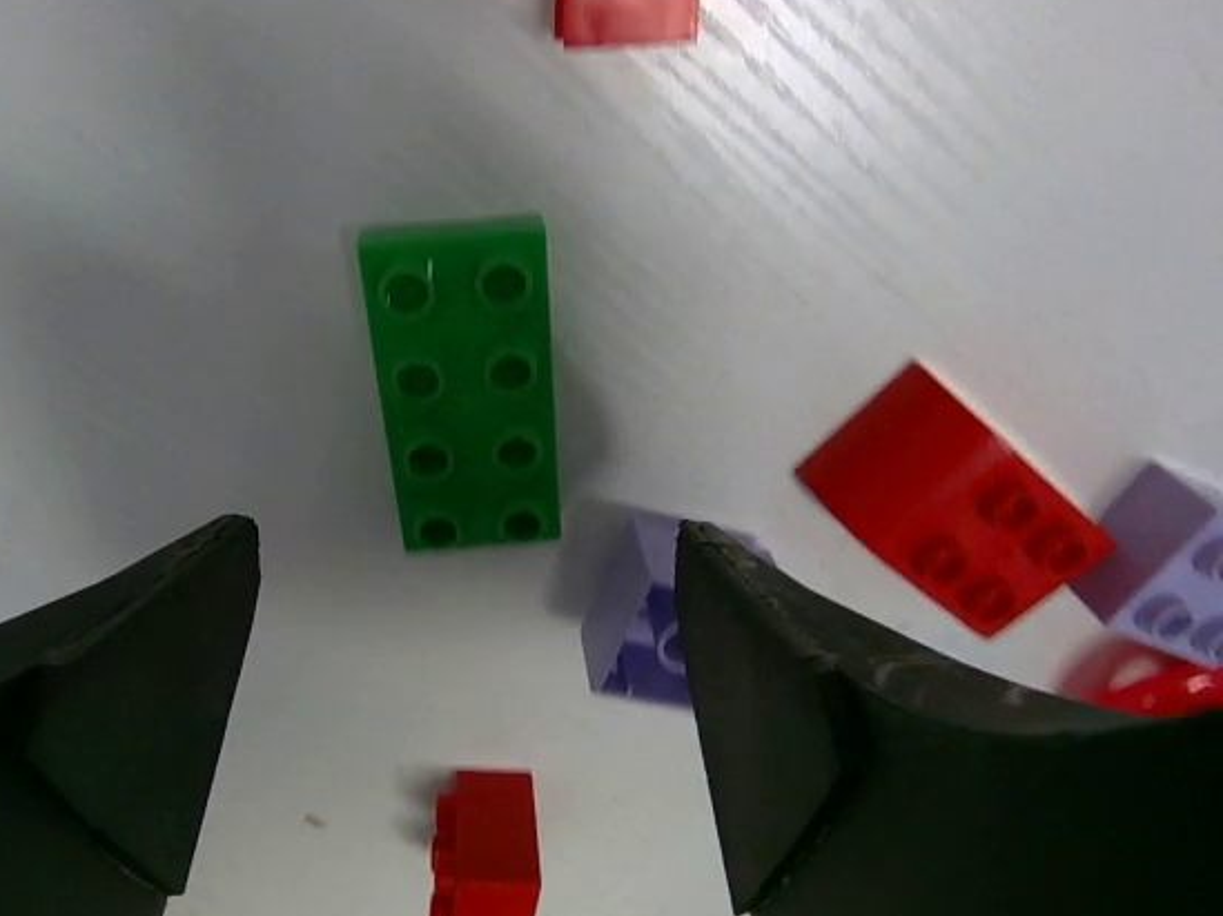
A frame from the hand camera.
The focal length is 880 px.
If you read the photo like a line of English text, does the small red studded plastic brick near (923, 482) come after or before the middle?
After
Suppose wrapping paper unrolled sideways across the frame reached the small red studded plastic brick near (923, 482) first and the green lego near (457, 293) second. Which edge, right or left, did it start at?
Right
